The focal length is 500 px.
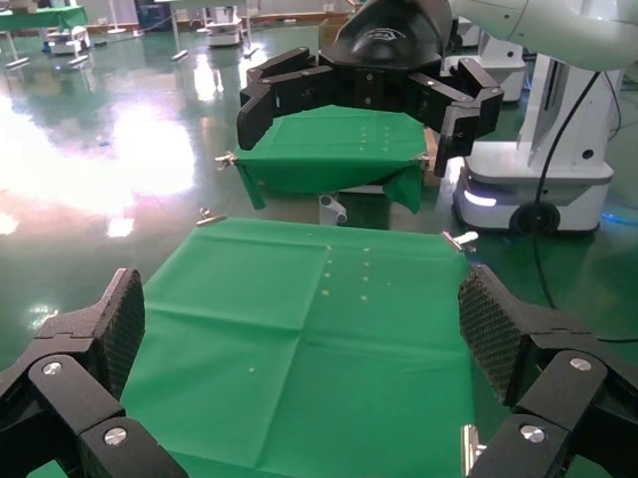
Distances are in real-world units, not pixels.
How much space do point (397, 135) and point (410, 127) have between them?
9.2 cm

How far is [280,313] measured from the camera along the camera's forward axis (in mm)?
888

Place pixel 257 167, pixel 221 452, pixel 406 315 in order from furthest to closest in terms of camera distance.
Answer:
pixel 257 167 → pixel 406 315 → pixel 221 452

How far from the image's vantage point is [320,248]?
42.69 inches

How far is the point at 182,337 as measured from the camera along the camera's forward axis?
836mm

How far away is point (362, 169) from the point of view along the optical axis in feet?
5.347

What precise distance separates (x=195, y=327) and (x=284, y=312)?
16.1cm

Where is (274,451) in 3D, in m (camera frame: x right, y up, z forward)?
(-0.060, -0.281, 0.644)

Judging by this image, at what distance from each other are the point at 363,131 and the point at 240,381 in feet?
4.198

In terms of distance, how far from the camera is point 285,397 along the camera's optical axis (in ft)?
2.368

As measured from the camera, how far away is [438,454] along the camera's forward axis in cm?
64.2

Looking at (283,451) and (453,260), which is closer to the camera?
(283,451)

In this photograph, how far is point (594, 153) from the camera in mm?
2420

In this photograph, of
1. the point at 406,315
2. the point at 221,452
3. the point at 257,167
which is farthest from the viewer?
the point at 257,167

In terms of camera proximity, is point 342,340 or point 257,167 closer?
point 342,340

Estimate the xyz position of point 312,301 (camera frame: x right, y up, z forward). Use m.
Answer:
(-0.015, -0.116, 0.913)

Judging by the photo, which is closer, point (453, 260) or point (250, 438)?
point (250, 438)

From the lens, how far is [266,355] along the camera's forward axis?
0.797 meters

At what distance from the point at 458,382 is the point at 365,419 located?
6.00 inches

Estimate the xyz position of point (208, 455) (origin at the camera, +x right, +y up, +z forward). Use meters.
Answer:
(-0.147, -0.287, 0.634)

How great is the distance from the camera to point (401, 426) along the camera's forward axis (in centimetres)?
68.1

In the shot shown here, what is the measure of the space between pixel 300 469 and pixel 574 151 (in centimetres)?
228.1

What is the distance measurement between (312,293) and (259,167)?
0.827 m
